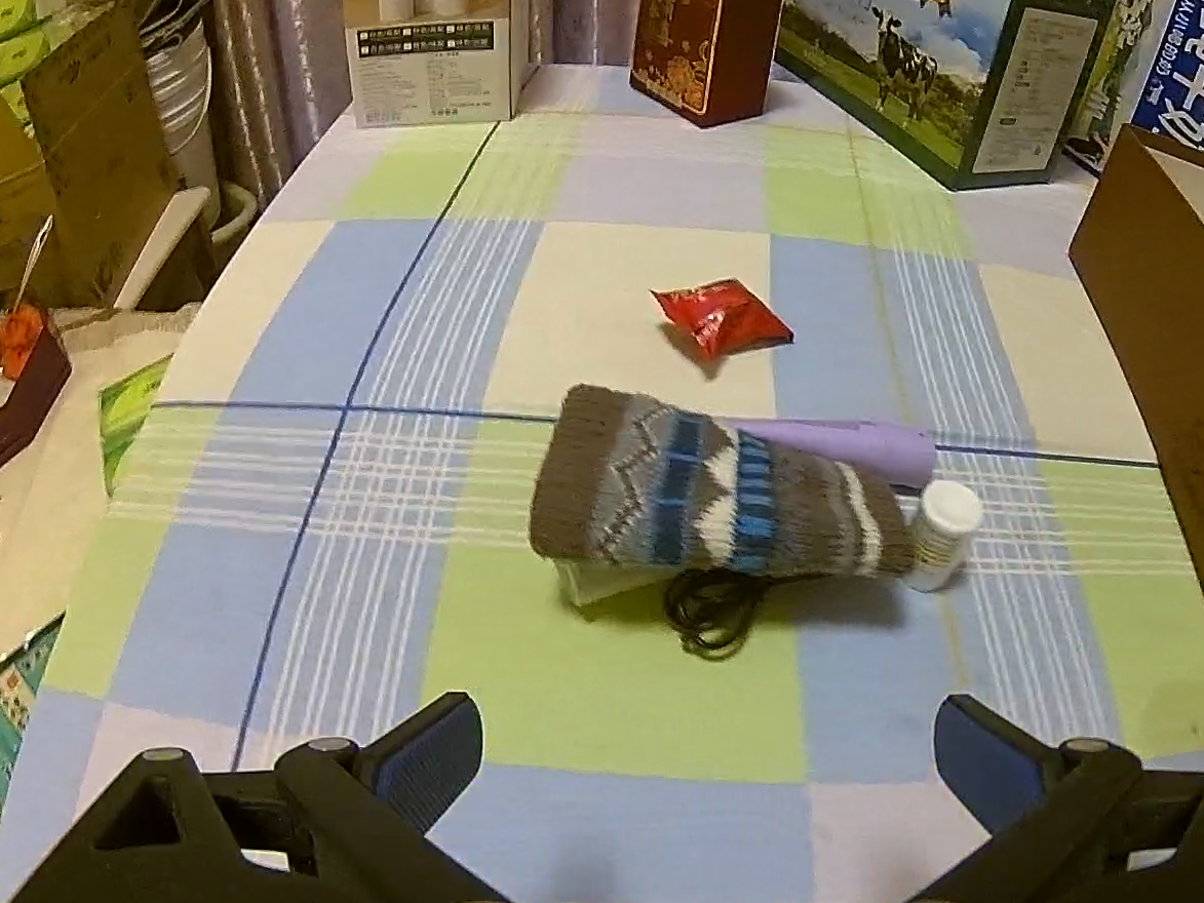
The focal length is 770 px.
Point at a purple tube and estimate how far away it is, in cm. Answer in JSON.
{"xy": [849, 452], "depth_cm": 33.8}
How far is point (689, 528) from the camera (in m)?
0.26
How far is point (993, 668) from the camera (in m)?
0.30
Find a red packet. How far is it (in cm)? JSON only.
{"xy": [726, 318], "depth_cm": 38.0}
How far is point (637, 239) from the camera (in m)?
0.45
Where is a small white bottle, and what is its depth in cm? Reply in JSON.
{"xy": [943, 534], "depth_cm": 29.3}
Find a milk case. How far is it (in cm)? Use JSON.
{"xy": [946, 41], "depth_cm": 47.0}
